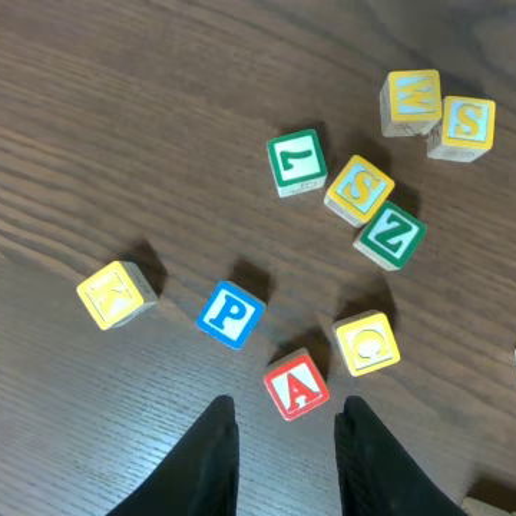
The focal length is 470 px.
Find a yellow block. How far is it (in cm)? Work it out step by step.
Pixel: (363, 334)
Endpoints: (357, 315), (375, 368)
Span in the image = √((375 − 357)² + (368 − 315)²) = 56 px
Real span ≈ 3.2 cm
Depth = focal length × real span / span in the image = 470 × 3.2 / 56 = 26.9 cm
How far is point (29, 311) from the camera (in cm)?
30.0
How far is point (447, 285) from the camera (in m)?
0.30
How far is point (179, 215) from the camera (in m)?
0.30
